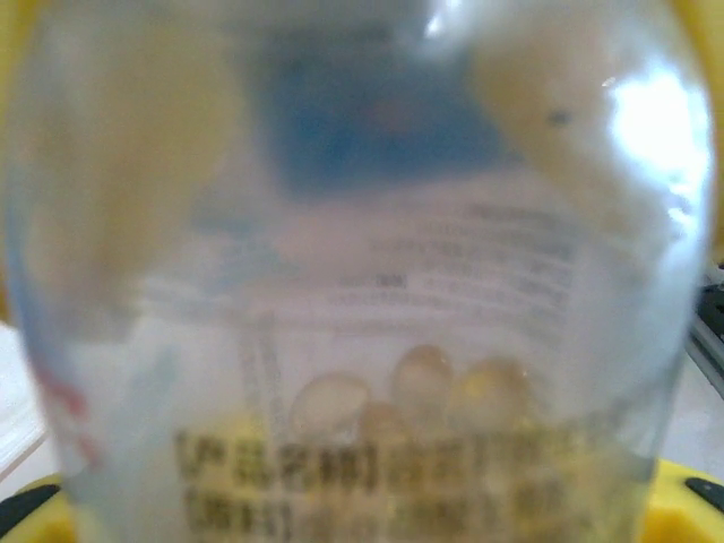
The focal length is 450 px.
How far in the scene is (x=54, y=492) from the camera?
63mm

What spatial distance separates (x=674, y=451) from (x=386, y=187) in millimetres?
281

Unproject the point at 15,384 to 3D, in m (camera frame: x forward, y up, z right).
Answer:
(0.535, -0.137, -0.422)

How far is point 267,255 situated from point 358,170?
5.4 centimetres

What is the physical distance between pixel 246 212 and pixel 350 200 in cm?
4.5

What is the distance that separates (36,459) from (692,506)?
642 mm

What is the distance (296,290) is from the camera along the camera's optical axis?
0.636 ft

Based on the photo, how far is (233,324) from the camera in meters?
0.19

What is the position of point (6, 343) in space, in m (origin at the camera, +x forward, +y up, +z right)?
(0.534, -0.088, -0.432)

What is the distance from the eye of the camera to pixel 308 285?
0.641ft

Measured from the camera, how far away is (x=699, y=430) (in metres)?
0.31

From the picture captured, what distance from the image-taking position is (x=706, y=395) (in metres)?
0.34

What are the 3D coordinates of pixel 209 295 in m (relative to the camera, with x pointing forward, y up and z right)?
(0.189, -0.011, -0.065)

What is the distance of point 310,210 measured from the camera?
194 mm

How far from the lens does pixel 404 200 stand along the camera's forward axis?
20.4 centimetres

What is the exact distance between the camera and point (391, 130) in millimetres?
199
